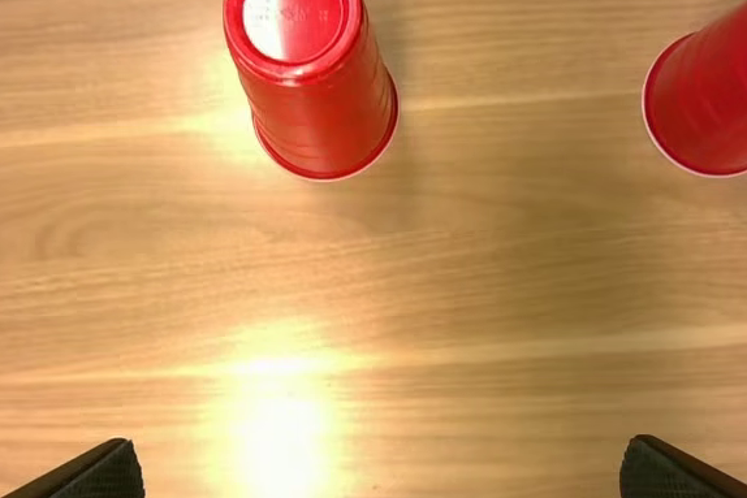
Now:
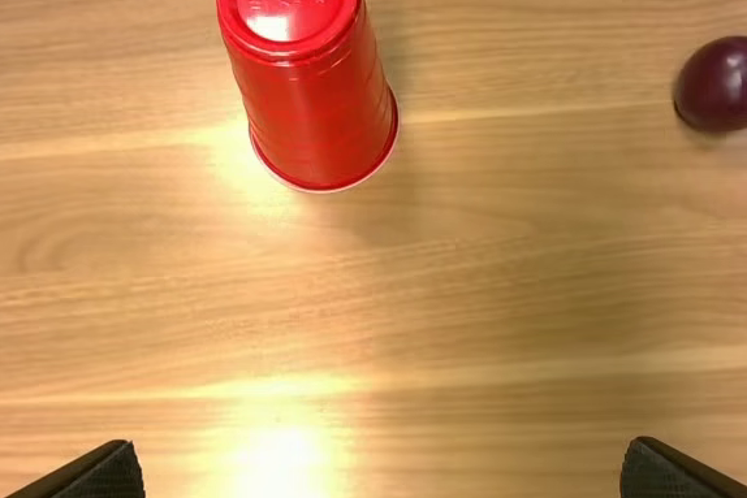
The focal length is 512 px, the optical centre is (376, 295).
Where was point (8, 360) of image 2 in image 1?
[38, 342]
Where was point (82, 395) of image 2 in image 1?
[109, 373]
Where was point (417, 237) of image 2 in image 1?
[416, 224]
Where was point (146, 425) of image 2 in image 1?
[168, 400]
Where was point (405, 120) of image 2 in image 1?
[404, 107]
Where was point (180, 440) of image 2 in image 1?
[201, 412]
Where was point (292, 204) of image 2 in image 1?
[296, 193]
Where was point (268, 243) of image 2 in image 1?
[275, 231]
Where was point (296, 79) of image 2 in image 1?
[301, 95]
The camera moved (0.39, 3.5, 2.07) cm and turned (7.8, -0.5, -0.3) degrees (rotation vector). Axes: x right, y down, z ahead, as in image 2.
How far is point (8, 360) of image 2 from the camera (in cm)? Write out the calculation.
Match in image 1: (38, 342)
Lens distortion: small
Corrected for the turn = (38, 342) rotated by (-7.8, 0.5, 0.3) degrees = (37, 411)
Disparity in y = 411 - 360 = 51 px
Pixels from centre = 411 - 295 = 116 px
Depth = (focal length · move down - pixels from centre · move ahead) / disparity = (512 · 3.5 - 116 · 2.07) / 51 = (1792 - 240.12) / 51 = 1551.88 / 51 = 30.4 cm
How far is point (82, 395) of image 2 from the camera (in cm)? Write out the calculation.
Match in image 1: (109, 373)
Lens distortion: small
Corrected for the turn = (109, 373) rotated by (-7.8, 0.5, 0.3) degrees = (106, 444)
Disparity in y = 444 - 395 = 49 px
Pixels from centre = 444 - 295 = 149 px
Depth = (focal length · move down - pixels from centre · move ahead) / disparity = (512 · 3.5 - 149 · 2.07) / 49 = (1792 - 308.43) / 49 = 1483.57 / 49 = 30.3 cm
